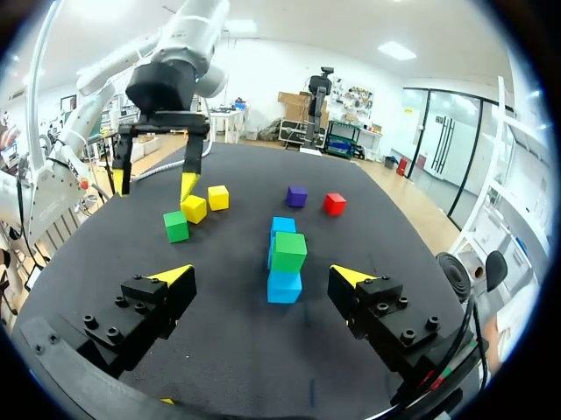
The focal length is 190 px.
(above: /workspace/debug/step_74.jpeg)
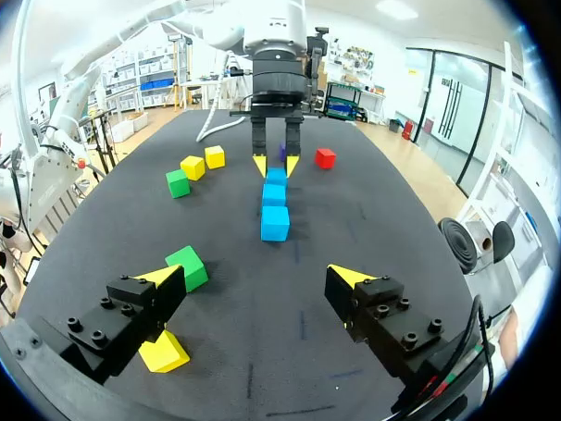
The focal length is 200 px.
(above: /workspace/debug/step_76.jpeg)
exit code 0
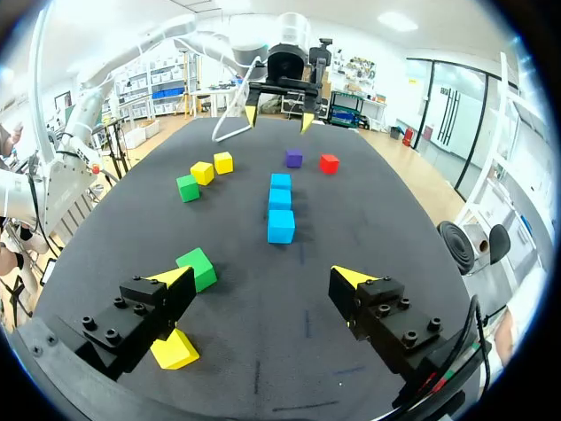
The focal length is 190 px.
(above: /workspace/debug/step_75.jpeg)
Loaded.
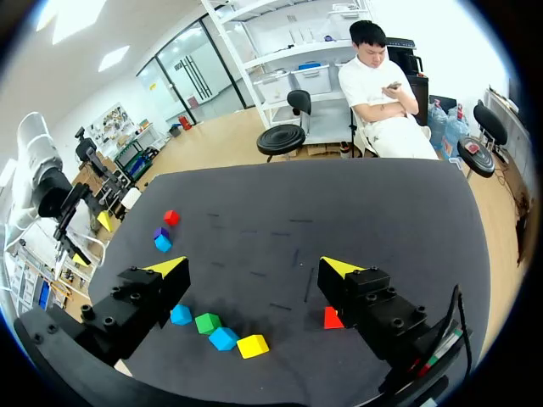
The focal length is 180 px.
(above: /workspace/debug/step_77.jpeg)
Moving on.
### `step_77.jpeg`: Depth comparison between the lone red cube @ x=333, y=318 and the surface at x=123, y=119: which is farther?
My answer is the surface at x=123, y=119.

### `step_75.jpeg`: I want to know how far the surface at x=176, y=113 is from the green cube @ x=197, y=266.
Roughly 483.2 centimetres in a straight line.

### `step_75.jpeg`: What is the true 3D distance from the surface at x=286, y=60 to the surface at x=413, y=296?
I get 41.5 centimetres.

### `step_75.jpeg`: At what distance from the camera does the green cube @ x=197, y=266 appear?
It's roughly 16.1 centimetres from the lens.

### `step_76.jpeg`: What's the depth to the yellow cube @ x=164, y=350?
I'd say 9.7 centimetres.

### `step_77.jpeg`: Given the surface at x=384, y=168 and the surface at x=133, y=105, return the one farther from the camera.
That would be the surface at x=133, y=105.

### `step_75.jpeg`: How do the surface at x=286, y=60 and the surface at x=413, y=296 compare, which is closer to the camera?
the surface at x=413, y=296

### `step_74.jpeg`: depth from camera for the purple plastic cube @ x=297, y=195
Roughly 33.8 centimetres from the viewpoint.

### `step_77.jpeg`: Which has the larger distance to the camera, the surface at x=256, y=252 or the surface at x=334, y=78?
Farther: the surface at x=334, y=78

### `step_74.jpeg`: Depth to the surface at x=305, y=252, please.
16.8 centimetres, roughly.

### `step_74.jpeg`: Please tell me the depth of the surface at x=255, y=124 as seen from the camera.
It's 405.3 centimetres away.

